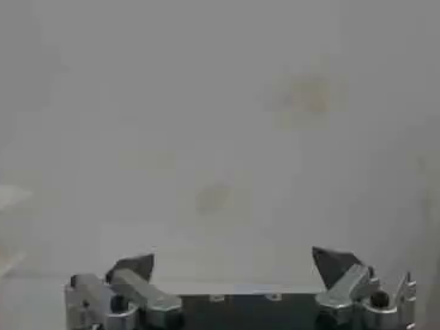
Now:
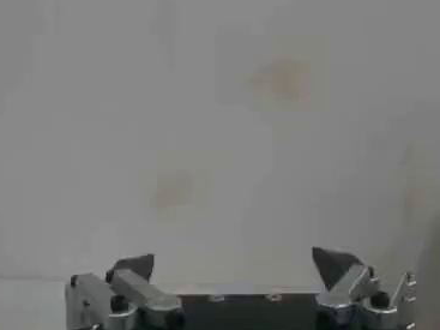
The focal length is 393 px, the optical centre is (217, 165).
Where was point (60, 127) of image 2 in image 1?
[115, 144]
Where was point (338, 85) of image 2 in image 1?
[357, 101]
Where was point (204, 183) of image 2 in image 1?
[240, 190]
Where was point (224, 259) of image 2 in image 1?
[259, 258]
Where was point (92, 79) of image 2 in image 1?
[143, 102]
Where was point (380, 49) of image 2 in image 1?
[393, 68]
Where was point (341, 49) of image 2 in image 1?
[358, 69]
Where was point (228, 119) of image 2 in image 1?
[260, 133]
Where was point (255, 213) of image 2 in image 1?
[286, 215]
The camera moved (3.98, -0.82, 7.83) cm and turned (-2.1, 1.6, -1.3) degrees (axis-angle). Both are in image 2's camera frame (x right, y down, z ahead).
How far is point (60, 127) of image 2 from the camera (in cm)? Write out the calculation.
In image 1: (115, 144)
Lens distortion: small
Corrected for the turn = (115, 144) rotated by (2.1, -1.6, 1.3) degrees = (104, 127)
Shift in x = 104 - 60 = 44 px
Pixels from centre = 104 - 217 = -113 px
Depth = (focal length · move right - pixels from centre · move ahead) / shift = (393 · 3.98 - (-113) · 7.83) / 44 = (1564.14 - (-884.79)) / 44 = 2448.93 / 44 = 55.7 cm
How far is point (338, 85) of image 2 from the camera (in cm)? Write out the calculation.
In image 1: (357, 101)
Lens distortion: small
Corrected for the turn = (357, 101) rotated by (2.1, -1.6, 1.3) degrees = (347, 90)
Shift in x = 347 - 338 = 9 px, too small to triangulate
Depth ≈ 57.7 cm
